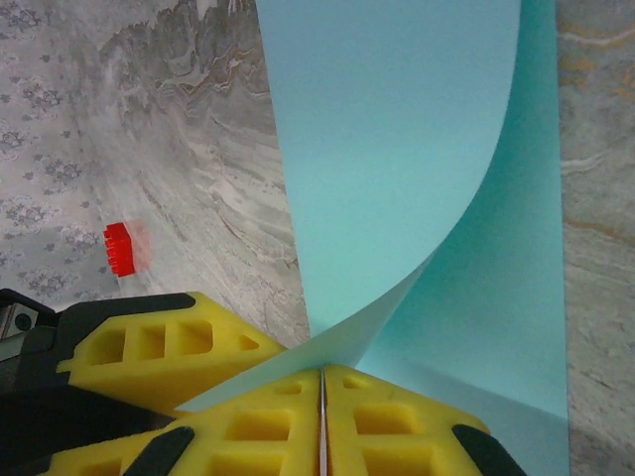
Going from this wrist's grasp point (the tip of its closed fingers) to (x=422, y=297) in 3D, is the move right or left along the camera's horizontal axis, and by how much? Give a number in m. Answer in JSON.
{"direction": "right", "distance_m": 0.030}

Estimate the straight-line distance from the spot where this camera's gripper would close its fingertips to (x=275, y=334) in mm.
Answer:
114

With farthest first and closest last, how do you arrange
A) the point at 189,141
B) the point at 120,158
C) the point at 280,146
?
the point at 120,158 → the point at 189,141 → the point at 280,146

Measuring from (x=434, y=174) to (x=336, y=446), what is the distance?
7.0cm

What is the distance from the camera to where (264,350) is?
0.365 ft

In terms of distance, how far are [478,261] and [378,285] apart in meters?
0.040

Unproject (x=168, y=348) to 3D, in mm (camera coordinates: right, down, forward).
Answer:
(-43, 31, 110)

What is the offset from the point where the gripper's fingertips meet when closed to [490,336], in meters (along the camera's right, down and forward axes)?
(0.043, -0.010, 0.006)

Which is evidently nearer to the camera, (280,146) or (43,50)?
(280,146)

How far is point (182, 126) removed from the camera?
23.7 centimetres

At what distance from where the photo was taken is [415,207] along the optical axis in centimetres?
10.9

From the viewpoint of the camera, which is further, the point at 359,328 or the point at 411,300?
the point at 411,300

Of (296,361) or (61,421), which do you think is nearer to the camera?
(296,361)

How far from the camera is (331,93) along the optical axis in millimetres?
124

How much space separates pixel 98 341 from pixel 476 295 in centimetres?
10.6

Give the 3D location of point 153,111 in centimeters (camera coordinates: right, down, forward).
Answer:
(-11.7, -9.0, 27.3)

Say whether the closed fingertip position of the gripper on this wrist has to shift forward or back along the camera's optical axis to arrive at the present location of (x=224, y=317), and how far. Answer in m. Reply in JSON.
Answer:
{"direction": "forward", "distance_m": 0.025}

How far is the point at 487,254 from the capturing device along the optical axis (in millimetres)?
94

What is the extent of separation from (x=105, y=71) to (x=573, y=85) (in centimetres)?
40.0

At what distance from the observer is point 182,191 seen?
268 mm

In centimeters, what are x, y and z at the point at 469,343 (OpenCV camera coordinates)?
(4.1, 2.9, 10.5)

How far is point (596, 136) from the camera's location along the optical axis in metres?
0.071

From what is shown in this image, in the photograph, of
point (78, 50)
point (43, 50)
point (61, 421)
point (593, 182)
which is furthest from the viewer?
point (43, 50)

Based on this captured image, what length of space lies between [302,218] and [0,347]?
10.4 centimetres

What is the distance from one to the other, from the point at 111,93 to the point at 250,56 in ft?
0.881

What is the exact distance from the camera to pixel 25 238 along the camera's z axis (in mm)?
593

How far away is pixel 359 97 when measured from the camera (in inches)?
4.52
